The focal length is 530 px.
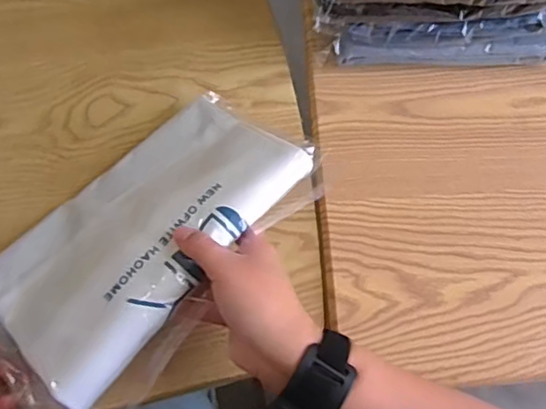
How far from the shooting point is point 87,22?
0.625m

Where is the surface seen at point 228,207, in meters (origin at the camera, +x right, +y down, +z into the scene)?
(-0.032, 0.001, 0.408)

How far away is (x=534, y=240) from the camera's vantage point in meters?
0.471

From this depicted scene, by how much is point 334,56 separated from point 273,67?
2.73 inches

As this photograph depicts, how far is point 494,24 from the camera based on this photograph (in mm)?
512

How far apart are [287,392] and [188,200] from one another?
162 mm

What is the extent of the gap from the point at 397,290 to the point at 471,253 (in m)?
0.078

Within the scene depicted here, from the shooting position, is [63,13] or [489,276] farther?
[63,13]

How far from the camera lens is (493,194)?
490 millimetres

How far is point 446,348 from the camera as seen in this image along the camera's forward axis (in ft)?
1.422

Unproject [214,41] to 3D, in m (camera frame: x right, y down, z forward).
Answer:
(-0.065, -0.187, 0.606)

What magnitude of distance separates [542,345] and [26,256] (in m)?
0.432

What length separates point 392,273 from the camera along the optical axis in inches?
18.19

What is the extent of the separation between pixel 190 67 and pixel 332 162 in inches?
7.78

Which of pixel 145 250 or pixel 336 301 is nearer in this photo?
pixel 145 250

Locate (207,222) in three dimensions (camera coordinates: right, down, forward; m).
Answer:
(-0.047, 0.012, 0.405)

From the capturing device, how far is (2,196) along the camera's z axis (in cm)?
51.6

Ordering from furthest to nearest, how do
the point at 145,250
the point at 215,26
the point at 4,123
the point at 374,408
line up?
the point at 215,26 → the point at 4,123 → the point at 145,250 → the point at 374,408

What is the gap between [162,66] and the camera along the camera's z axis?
58.7 cm

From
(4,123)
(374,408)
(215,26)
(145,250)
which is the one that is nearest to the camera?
(374,408)

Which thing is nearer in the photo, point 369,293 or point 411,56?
point 369,293

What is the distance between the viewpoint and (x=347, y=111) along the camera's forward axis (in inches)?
21.40

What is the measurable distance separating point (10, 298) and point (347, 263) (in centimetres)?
26.8
